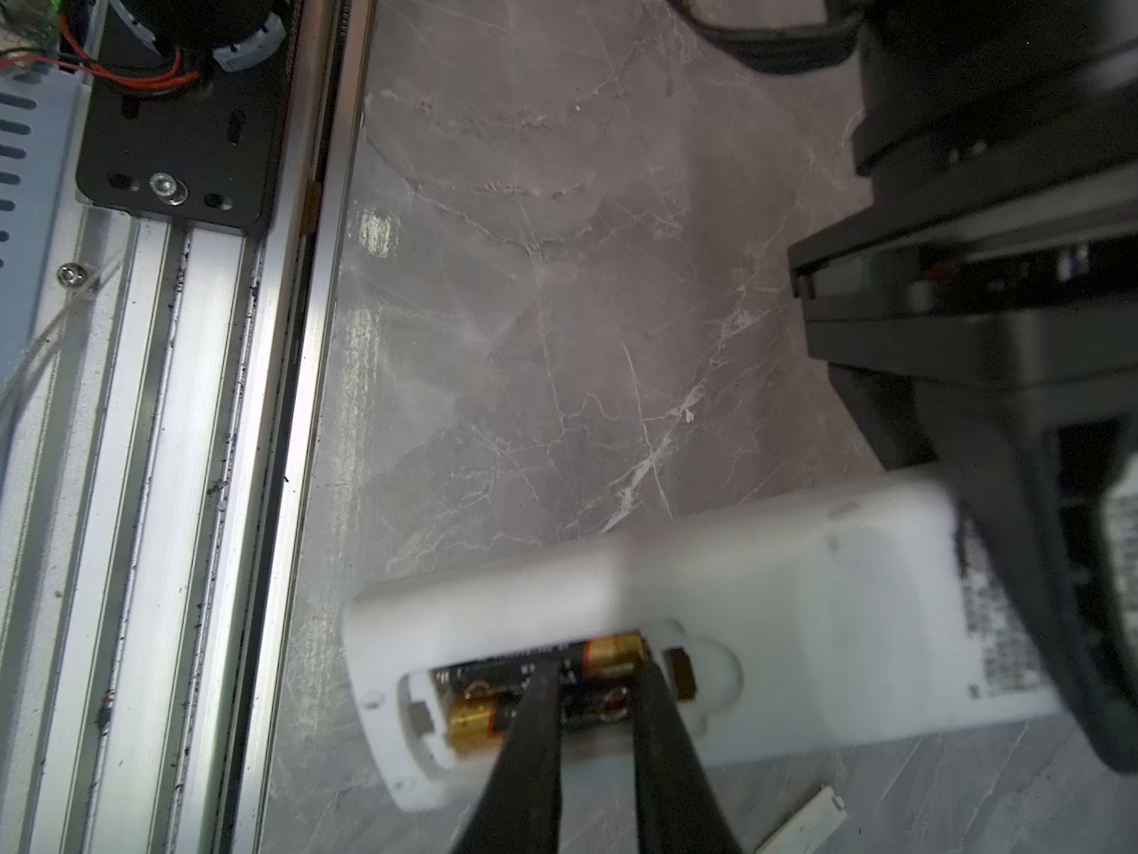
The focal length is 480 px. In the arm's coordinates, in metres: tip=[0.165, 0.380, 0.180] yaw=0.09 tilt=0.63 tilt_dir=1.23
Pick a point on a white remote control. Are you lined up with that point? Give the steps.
White remote control: pixel (788, 591)
Spot straight below the gripper: (598, 686)
Gap right in the picture ≈ 0.032 m
Gap up in the picture ≈ 0.018 m
Picture right, in the arm's axes = (cos(yaw), sin(yaw)) = (cos(0.09), sin(0.09)) = (0.996, 0.090)
Picture up, in the arm's axes = (-sin(yaw), cos(yaw)) = (-0.090, 0.996)
Move = gap right × picture right + gap up × picture up = 0.032 × (0.996, 0.090) + 0.018 × (-0.090, 0.996) = (0.030, 0.021) m
Target = tip + move = (0.165, 0.380) + (0.030, 0.021) = (0.195, 0.401) m
Distance to move = √(0.030² + 0.021²) = 0.037 m
Lined up (within 0.02 m)? 0.037 ≥ 0.02, so no
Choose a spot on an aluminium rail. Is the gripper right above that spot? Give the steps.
Aluminium rail: pixel (233, 443)
Spot straight below the gripper: (598, 686)
Gap right in the picture ≈ -0.126 m
Gap up in the picture ≈ 0.051 m
Picture right, in the arm's axes = (cos(yaw), sin(yaw)) = (cos(0.09), sin(0.09)) = (0.996, 0.090)
Picture up, in the arm's axes = (-sin(yaw), cos(yaw)) = (-0.090, 0.996)
Move = gap right × picture right + gap up × picture up = -0.126 × (0.996, 0.090) + 0.051 × (-0.090, 0.996) = (-0.130, 0.039) m
Target = tip + move = (0.165, 0.380) + (-0.130, 0.039) = (0.035, 0.419) m
Distance to move = √((-0.130)² + 0.039²) = 0.136 m
Lined up (within 0.02 m)? 0.136 ≥ 0.02, so no
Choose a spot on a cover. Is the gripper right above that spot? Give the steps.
Cover: pixel (802, 817)
Spot straight below the gripper: (598, 686)
Gap right in the picture ≈ 0.177 m
Gap up in the picture ≈ -0.158 m
Picture right, in the arm's axes = (cos(yaw), sin(yaw)) = (cos(0.09), sin(0.09)) = (0.996, 0.090)
Picture up, in the arm's axes = (-sin(yaw), cos(yaw)) = (-0.090, 0.996)
Move = gap right × picture right + gap up × picture up = 0.177 × (0.996, 0.090) + (-0.158) × (-0.090, 0.996) = (0.191, -0.141) m
Target = tip + move = (0.165, 0.380) + (0.191, -0.141) = (0.356, 0.239) m
Distance to move = √(0.191² + (-0.141)²) = 0.237 m
Lined up (within 0.02 m)? 0.237 ≥ 0.02, so no
